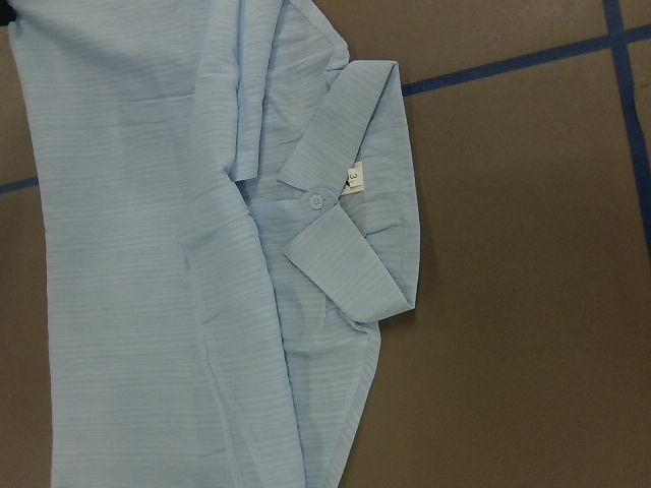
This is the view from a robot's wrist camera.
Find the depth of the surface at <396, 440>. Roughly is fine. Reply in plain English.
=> Seen from the camera, the surface at <396, 440> lies at a depth of 0.35 m.
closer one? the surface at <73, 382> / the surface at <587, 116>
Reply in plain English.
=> Checking the surface at <73, 382> against the surface at <587, 116>, the one with less depth is the surface at <587, 116>.
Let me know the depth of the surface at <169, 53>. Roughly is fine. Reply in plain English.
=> Seen from the camera, the surface at <169, 53> lies at a depth of 0.48 m.
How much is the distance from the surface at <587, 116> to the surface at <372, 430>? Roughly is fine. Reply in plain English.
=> Between the surface at <587, 116> and the surface at <372, 430>, the distance is 0.28 m.
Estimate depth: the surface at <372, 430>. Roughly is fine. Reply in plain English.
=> The surface at <372, 430> appears at a camera distance of 0.36 m.
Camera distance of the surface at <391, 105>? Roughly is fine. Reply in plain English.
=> The camera's distance to the surface at <391, 105> comes out to 0.38 m.
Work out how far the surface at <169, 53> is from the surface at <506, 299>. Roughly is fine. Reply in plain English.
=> distance from the surface at <169, 53> to the surface at <506, 299> is roughly 0.40 m
